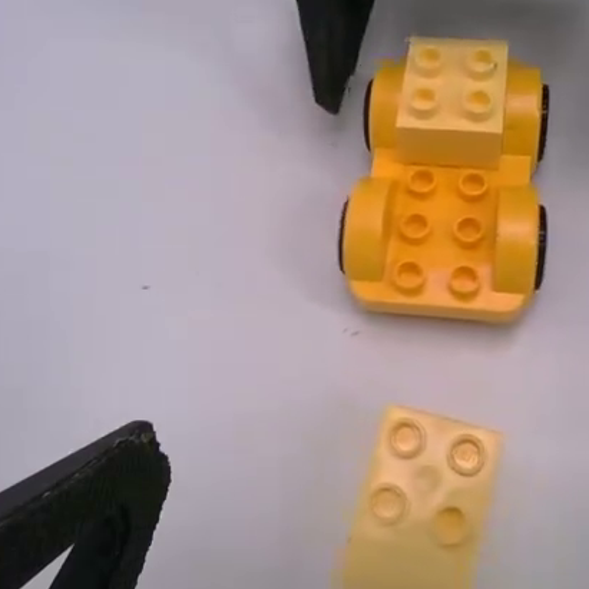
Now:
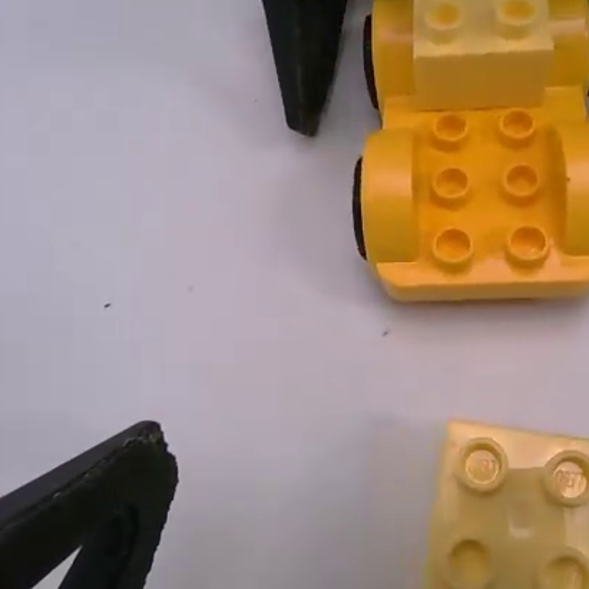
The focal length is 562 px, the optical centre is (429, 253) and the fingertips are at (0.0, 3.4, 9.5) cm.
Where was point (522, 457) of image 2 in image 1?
[434, 435]
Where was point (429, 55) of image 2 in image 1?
[408, 126]
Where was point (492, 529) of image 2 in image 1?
[406, 485]
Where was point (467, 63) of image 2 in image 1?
[437, 135]
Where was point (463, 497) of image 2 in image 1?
[388, 460]
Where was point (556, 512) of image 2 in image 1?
[454, 478]
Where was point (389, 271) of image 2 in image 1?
[359, 287]
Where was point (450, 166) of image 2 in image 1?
[416, 212]
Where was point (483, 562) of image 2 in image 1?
[397, 510]
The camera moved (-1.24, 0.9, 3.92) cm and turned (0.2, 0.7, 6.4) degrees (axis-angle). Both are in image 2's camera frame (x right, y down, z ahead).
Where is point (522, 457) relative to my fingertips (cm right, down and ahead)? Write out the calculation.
Same point in image 1: (434, 435)
Lens distortion: small
Corrected for the turn = (434, 435) rotated by (-0.2, -0.7, -6.4) degrees = (448, 436)
Parallax in x = 448 - 522 = -74 px
Pixels from centre = 448 - 429 = 19 px
Depth = (focal length * move right - pixels from centre * move ahead) / parallax = (562 * (-1.24) - 19 * 3.92) / (-74) = (-696.88 - 74.48) / (-74) = -771.36 / (-74) = 10.4 cm
Right of the camera = (x - centre x) * depth / focal length = (522 - 429) * 10.4 / 562 = 1.7 cm
Down from the camera = (y - centre y) * depth / focal length = (457 - 253) * 10.4 / 562 = 3.8 cm
From the fingertips = (right, down, depth) - fingertips = (1.7, 3.8, 10.4) - (0.0, 3.4, 9.5) = (1.7, 0.4, 0.9) cm
If I closed now, would that point be between the fingertips? maybe
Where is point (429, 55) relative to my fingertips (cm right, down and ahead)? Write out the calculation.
Same point in image 1: (408, 126)
Lens distortion: small
Corrected for the turn = (408, 126) rotated by (-0.2, -0.7, -6.4) degrees = (387, 131)
Parallax in y = 131 - 55 = 76 px
Pixels from centre = 131 - 253 = -122 px
Depth = (focal length * move down - pixels from centre * move ahead) / parallax = (562 * 0.9 - (-122) * 3.92) / 76 = (505.8 - (-478.24)) / 76 = 984.04 / 76 = 12.9 cm
Right of the camera = (x - centre x) * depth / focal length = (429 - 429) * 12.9 / 562 = 0.0 cm
Down from the camera = (y - centre y) * depth / focal length = (55 - 253) * 12.9 / 562 = -4.5 cm
From the fingertips = (right, down, depth) - fingertips = (0.0, -4.5, 12.9) - (0.0, 3.4, 9.5) = (0.0, -7.9, 3.4) cm
If I closed now, would that point be between the fingertips? no
